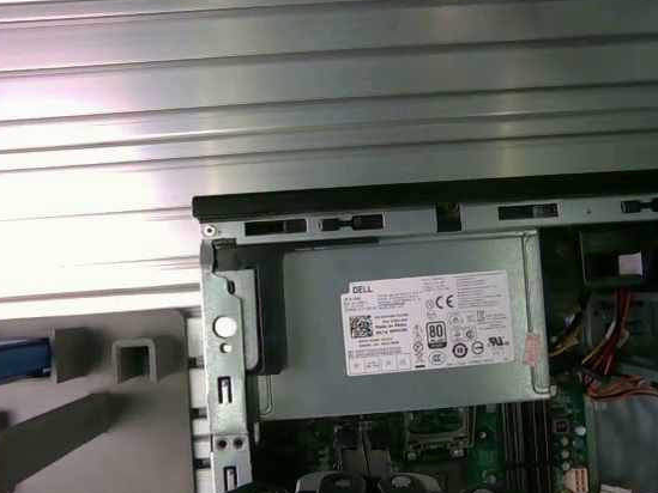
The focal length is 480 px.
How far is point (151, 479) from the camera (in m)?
0.361
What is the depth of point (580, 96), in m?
0.378
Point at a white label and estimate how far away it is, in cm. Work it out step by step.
Pixel: (441, 321)
Edge pixels: (344, 329), (509, 316)
Size in the image = sqrt((509 - 344)**2 + (329 - 316)**2) = 166 px
Real size ~ 7.6 cm
Depth = focal length * real size / size in the image = 480 * 7.6 / 166 = 22.0 cm
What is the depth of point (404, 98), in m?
0.376
